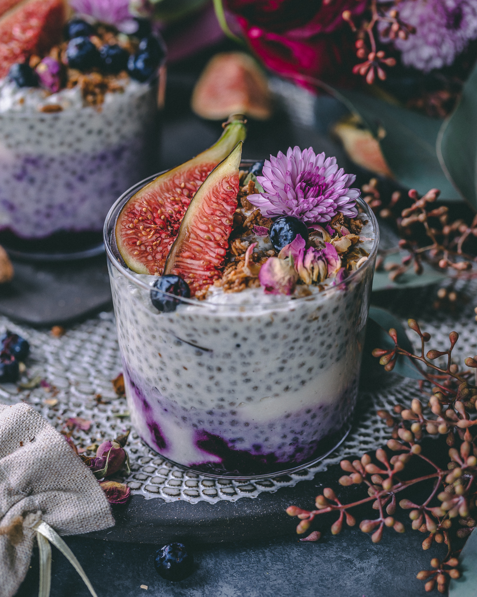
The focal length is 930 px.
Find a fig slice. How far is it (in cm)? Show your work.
Pixel: (167, 205)
Endpoints: (125, 261), (239, 114)
Span in pixels = sqrt((239 - 125)^2 + (261 - 114)^2) = 186 px
Actual span ≈ 6.4 cm
Distance from the camera = focal length * actual span / span in pixels = 930 * 6.4 / 186 = 32.0 cm
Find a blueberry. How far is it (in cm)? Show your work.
Pixel: (287, 231)
Endpoints: (270, 238), (304, 224)
Span in pixels = sqrt((304 - 270)^2 + (238 - 224)^2) = 37 px
Actual span ≈ 1.2 cm
Distance from the camera = focal length * actual span / span in pixels = 930 * 1.2 / 37 = 30.2 cm
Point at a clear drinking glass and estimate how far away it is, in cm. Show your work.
Pixel: (239, 370)
Endpoints: (123, 356), (356, 382)
Span in pixels = sqrt((356 - 123)^2 + (382 - 356)^2) = 234 px
Actual span ≈ 7.4 cm
Distance from the camera = focal length * actual span / span in pixels = 930 * 7.4 / 234 = 29.4 cm
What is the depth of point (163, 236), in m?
0.310
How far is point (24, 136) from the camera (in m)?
0.388
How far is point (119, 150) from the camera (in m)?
0.409
